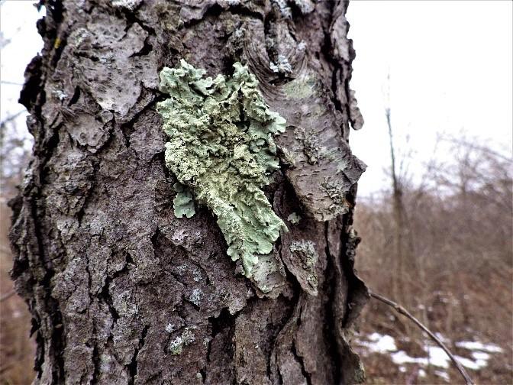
Operator: What is the direct line distance between the gray-green lichen crust located at [223, 153] and the point at [65, 22]?
A: 11 inches
B: 5 inches
C: 7 inches
Robot: B
Operator: From this vantage point, how far off is the gray-green lichen crust?
A: 8 inches
B: 4 inches
C: 15 inches
Robot: A
Operator: From the camera, how far is the point at [214, 276]?
A: 5 inches
B: 8 inches
C: 3 inches
D: 2 inches
Robot: B
